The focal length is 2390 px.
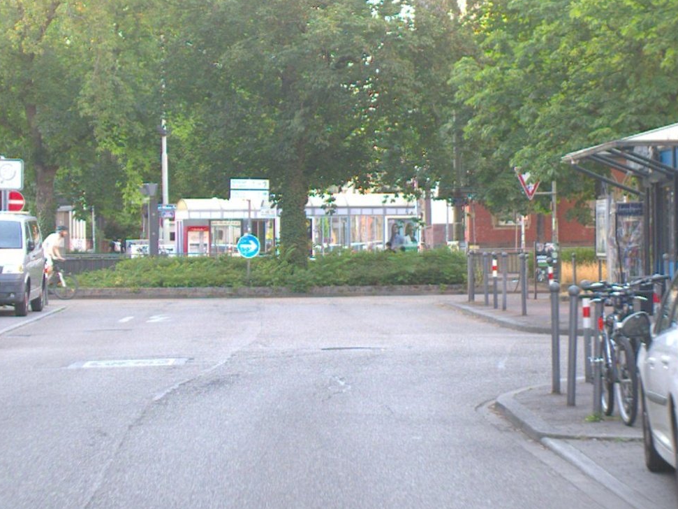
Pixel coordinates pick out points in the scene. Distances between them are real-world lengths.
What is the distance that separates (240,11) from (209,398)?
143 feet

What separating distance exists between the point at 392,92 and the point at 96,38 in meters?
13.4

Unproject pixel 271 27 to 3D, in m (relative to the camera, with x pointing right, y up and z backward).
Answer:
(-1.84, 6.11, -65.00)

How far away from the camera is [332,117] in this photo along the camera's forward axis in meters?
61.6

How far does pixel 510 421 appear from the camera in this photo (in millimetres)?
20091

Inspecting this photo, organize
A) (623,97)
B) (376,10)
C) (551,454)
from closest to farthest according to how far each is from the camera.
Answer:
1. (551,454)
2. (623,97)
3. (376,10)

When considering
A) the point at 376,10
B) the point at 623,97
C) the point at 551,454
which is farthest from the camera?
the point at 376,10

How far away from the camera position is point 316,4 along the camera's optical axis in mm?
60676

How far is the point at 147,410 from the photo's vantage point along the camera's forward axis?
2049cm

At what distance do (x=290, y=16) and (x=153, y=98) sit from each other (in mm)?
4225

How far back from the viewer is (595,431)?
17952mm

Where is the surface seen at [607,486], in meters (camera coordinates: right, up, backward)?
(1.66, -1.43, -14.84)

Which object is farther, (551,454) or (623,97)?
(623,97)

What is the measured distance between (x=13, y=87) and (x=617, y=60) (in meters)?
21.0

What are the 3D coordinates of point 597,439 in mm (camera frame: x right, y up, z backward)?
(1870, -1327, -17334)

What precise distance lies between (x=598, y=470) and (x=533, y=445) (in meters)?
1.91

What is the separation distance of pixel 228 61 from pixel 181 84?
143 centimetres

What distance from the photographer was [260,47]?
6149 cm

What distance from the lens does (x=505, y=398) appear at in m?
22.4

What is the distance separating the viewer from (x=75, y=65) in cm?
6407

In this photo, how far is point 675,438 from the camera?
47.6 ft

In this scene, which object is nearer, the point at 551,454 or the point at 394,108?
the point at 551,454
